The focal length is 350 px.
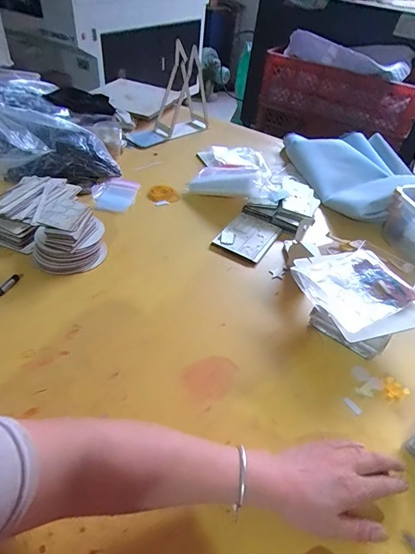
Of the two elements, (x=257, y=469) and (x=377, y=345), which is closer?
(x=257, y=469)

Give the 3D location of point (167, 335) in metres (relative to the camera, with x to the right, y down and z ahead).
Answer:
(-0.067, 0.098, 0.585)

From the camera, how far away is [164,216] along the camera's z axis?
0.832 metres

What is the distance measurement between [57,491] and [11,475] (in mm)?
51

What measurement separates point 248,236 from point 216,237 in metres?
0.077

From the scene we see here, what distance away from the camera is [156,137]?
1155 mm

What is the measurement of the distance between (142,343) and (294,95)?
145.3 centimetres

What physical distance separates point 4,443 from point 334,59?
5.492ft

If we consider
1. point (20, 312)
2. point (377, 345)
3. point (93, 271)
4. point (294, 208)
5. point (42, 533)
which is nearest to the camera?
point (42, 533)

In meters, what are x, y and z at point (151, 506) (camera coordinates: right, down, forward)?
(-0.053, 0.216, 0.325)

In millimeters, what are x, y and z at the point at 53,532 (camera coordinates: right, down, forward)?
(-165, 274, 371)

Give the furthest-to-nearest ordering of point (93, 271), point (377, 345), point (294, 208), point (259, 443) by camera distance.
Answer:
point (294, 208), point (93, 271), point (377, 345), point (259, 443)

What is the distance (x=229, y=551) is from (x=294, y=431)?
164mm

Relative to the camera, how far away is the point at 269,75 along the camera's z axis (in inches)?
60.70

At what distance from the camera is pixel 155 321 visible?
602mm

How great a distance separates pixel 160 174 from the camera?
42.85 inches

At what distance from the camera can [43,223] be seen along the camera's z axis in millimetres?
646

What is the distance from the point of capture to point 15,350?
0.530m

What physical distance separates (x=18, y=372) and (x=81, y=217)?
30.5cm

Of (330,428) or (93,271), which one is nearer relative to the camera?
(330,428)

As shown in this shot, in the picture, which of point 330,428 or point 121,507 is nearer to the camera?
point 121,507

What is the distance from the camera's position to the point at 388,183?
92.8 centimetres

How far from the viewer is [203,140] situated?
1.245 meters
